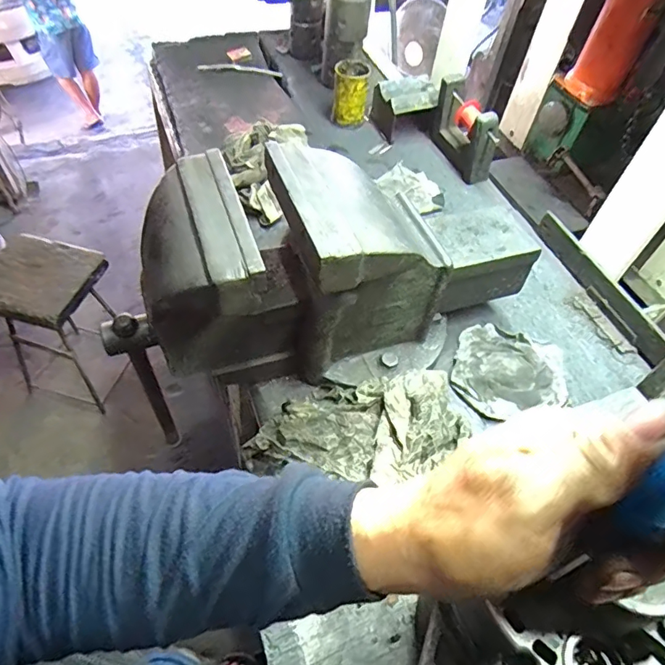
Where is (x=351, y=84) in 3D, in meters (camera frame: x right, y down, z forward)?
(0.040, -0.512, 1.006)

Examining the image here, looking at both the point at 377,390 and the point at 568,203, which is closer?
the point at 377,390

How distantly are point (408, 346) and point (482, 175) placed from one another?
1.596ft

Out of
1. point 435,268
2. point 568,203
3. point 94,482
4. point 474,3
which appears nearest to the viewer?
point 94,482

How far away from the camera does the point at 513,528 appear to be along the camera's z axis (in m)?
0.178

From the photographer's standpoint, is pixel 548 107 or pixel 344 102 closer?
pixel 344 102

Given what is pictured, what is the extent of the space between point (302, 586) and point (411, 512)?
66 mm

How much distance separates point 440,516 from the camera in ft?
0.647

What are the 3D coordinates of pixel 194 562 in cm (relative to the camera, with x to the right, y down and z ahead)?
(-6.8, 11.4, 24.1)

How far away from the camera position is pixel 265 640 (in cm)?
47.8

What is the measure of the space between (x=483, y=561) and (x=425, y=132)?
1.058m

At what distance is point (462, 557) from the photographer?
186mm

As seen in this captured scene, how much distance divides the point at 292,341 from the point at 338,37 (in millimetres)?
740

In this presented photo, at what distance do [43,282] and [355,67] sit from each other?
2.926 feet

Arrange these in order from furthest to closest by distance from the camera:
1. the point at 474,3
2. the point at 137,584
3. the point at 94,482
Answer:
the point at 474,3 → the point at 94,482 → the point at 137,584

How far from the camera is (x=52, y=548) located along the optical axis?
25.6cm

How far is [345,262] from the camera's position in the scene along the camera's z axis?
474 millimetres

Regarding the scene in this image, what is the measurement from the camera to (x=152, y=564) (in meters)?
0.247

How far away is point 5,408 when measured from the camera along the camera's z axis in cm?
150.3

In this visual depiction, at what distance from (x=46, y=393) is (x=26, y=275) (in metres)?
0.444

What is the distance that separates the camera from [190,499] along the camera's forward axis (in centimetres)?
26.4

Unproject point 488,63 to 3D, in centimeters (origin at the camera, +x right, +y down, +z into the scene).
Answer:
(79.0, -136.3, 247.6)

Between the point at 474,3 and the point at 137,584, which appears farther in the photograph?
the point at 474,3
